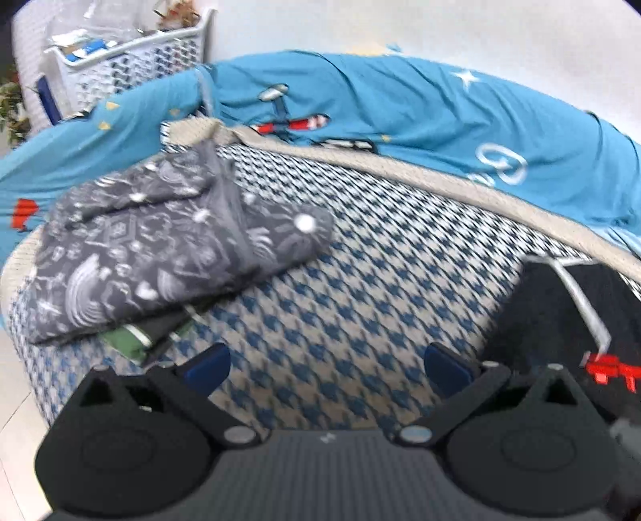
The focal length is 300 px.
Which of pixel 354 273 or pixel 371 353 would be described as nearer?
pixel 371 353

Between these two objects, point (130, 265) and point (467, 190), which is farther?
point (467, 190)

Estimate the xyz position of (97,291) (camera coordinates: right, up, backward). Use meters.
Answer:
(-0.175, -0.012, -0.176)

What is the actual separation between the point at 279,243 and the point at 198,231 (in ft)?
0.226

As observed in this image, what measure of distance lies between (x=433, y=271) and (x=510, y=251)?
0.350 feet

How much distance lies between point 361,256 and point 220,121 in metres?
0.444

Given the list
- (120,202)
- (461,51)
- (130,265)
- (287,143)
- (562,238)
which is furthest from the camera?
(287,143)

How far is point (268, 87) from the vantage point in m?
0.471

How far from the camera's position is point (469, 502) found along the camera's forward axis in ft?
0.122

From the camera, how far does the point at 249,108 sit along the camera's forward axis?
20.12 inches

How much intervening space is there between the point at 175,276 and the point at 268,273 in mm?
84

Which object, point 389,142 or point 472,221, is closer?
point 472,221

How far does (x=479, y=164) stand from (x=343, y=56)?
28.2 centimetres

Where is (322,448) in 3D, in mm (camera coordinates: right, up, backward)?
(-1, -37, -56)

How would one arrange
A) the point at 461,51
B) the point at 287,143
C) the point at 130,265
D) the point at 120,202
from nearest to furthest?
the point at 130,265, the point at 120,202, the point at 461,51, the point at 287,143

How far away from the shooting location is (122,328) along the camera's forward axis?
0.205m

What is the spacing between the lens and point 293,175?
41.5 centimetres

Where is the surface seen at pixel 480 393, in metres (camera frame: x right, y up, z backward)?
(0.044, -0.034, -0.073)

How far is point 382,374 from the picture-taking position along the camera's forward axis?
8.46 inches

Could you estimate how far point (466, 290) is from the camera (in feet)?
0.864

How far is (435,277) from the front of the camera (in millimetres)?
277

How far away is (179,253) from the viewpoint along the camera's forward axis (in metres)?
0.200

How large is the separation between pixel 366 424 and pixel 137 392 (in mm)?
156
